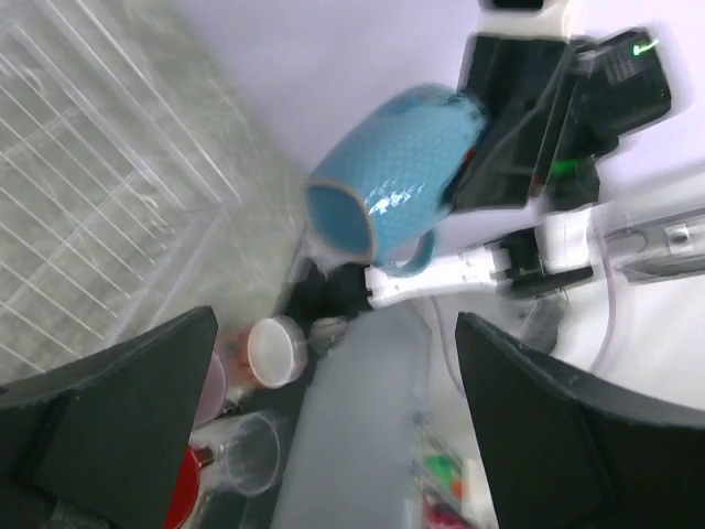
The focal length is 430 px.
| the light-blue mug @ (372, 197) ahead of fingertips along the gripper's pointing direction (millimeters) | 81 |
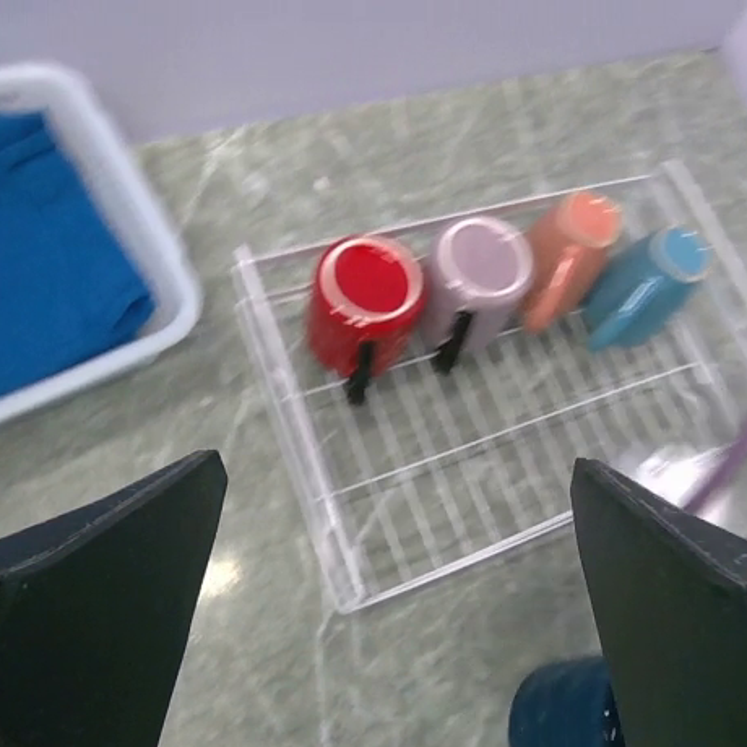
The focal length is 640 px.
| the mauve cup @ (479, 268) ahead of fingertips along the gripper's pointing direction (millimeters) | 306 |
